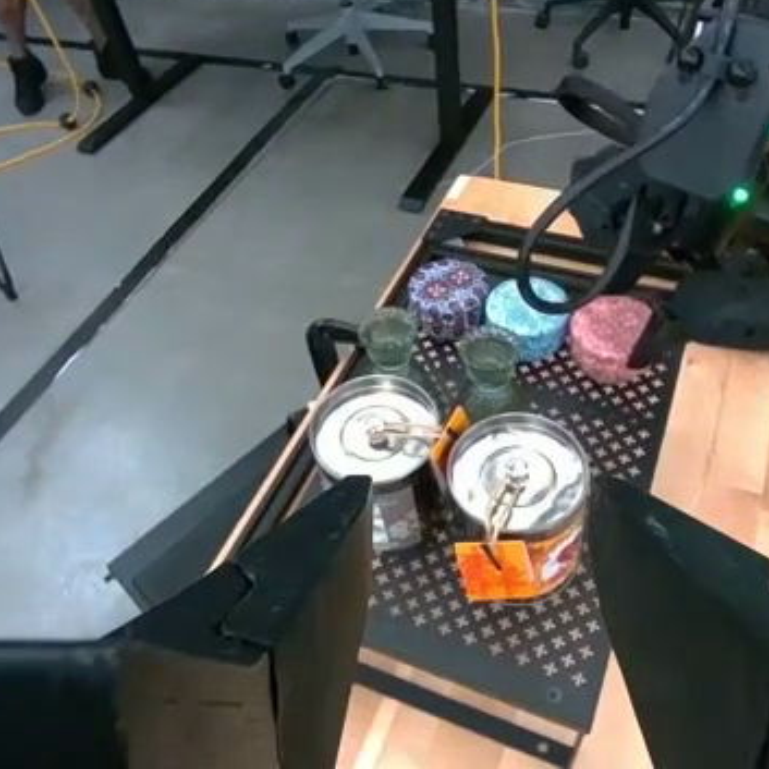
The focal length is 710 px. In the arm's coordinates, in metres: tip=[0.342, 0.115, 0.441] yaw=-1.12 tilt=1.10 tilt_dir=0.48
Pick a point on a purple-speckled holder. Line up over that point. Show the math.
Purple-speckled holder: at (447, 286)
Where the gripper would land: below the picture
Error right in the picture ~ -0.002 m
Error up in the picture ~ 0.367 m
Picture right, in the arm's axes = (cos(yaw), sin(yaw)) = (cos(-1.12), sin(-1.12)) = (0.436, -0.900)
Picture up, in the arm's axes = (-sin(yaw), cos(yaw)) = (0.900, 0.436)
Move = error right * picture right + error up * picture up = -0.002 * (0.436, -0.900) + 0.367 * (0.900, 0.436) = (0.329, 0.162) m
Target = tip + move = (0.342, 0.115) + (0.329, 0.162) = (0.671, 0.277) m
Distance to move = sqrt(0.329**2 + 0.162**2) = 0.367 m
Already lined up (within 0.02 m)? 0.367 >= 0.02, so no
